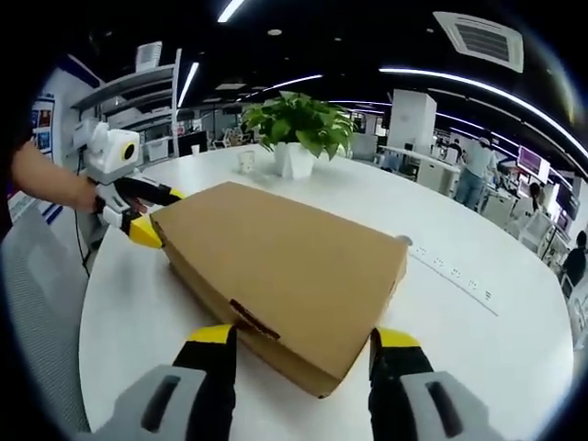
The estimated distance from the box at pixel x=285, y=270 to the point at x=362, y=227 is 9.3 cm.
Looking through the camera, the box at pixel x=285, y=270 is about 13.3 cm away.
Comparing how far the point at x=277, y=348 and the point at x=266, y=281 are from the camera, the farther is the point at x=266, y=281.
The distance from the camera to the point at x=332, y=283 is 12.4 cm.
